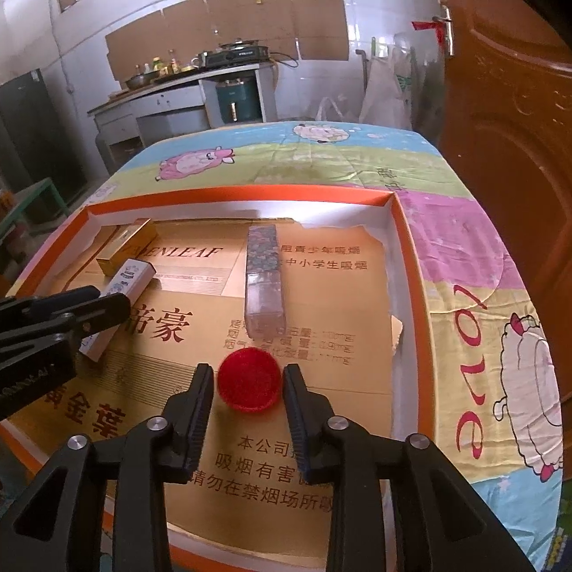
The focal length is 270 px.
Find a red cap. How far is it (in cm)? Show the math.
Location: (249, 380)
Edges: (249, 347), (249, 412)
Span in the image = 412 - 347 = 65 px
Real span ≈ 3.0 cm
Distance from the camera = focal length · real span / span in the image = 270 · 3.0 / 65 = 12.5 cm
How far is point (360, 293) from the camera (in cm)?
15.3
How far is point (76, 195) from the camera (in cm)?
214.8
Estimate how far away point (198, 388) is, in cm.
9.4
